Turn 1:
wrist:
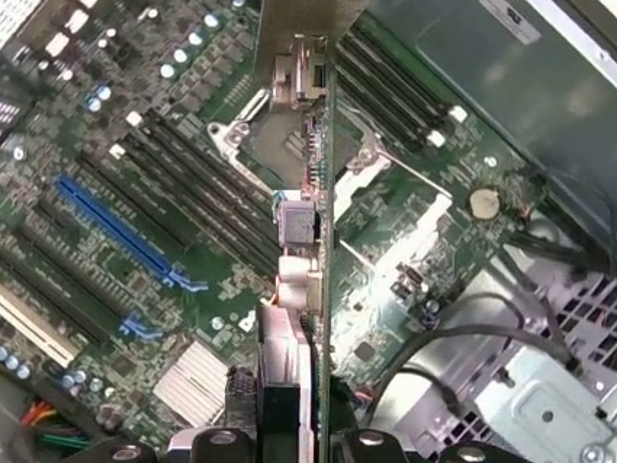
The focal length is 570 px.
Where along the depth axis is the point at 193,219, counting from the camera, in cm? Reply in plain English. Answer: It's about 33.9 cm away.
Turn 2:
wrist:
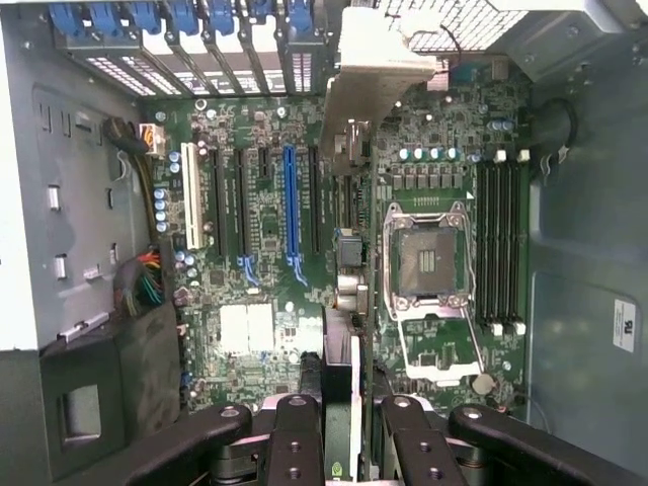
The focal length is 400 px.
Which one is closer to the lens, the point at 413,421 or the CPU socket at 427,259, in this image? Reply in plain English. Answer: I'd say the point at 413,421.
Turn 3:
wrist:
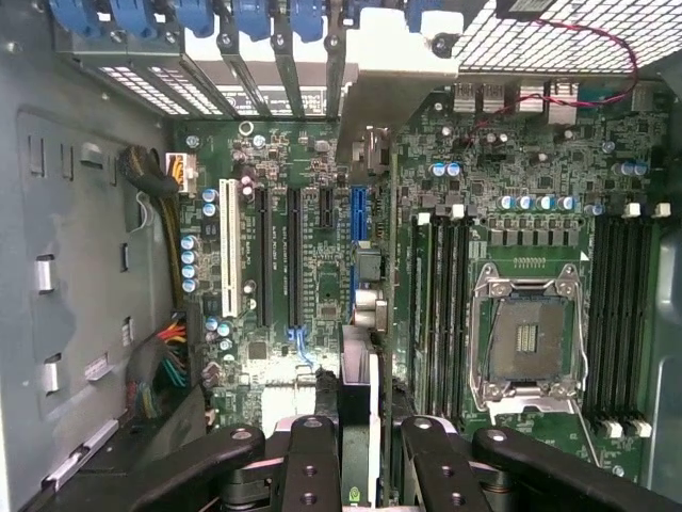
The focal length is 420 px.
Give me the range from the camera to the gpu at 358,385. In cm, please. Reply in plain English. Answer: 12.2 cm or so.
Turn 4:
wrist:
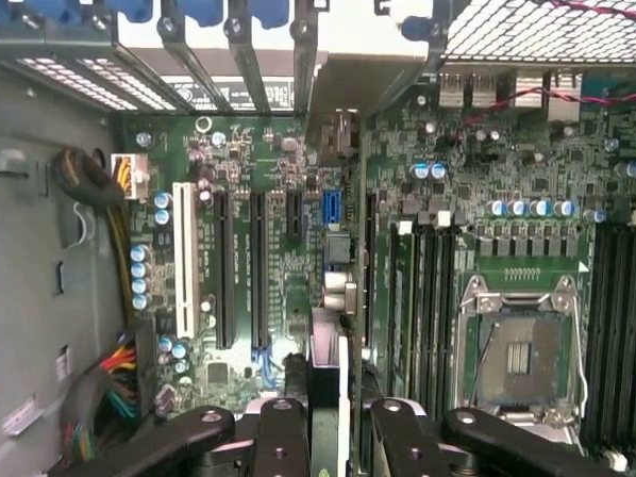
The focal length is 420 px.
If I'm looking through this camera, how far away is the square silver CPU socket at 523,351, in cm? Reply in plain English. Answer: 25.6 cm from the camera.
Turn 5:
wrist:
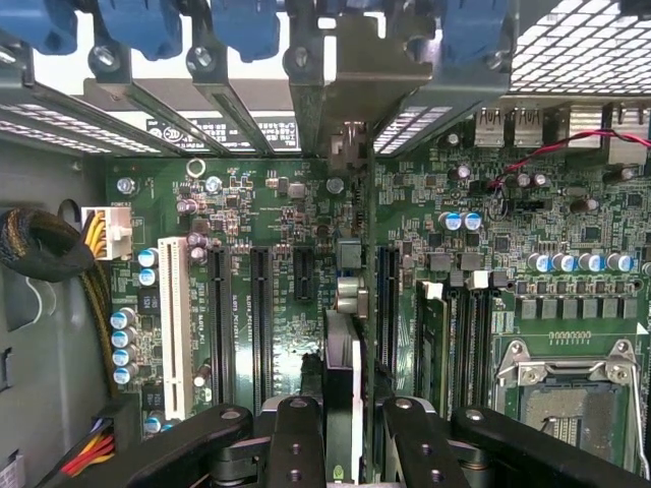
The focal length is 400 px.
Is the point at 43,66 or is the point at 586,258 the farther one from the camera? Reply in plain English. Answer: The point at 586,258, it's more distant.
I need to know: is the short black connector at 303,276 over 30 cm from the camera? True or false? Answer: false
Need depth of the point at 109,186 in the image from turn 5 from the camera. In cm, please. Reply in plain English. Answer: Approximately 19.1 cm.
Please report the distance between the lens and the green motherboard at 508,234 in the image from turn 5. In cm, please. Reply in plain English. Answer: Somewhere near 19.8 cm.
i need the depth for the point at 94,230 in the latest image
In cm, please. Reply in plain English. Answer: It's 16.5 cm away.
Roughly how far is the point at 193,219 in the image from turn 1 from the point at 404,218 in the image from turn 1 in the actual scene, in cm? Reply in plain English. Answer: Just about 13.6 cm.
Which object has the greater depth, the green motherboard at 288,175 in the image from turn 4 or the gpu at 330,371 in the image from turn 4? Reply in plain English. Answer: The green motherboard is the farther one.
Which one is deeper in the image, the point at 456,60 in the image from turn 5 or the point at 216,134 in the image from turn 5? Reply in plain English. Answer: The point at 216,134 in the image from turn 5 is more distant.
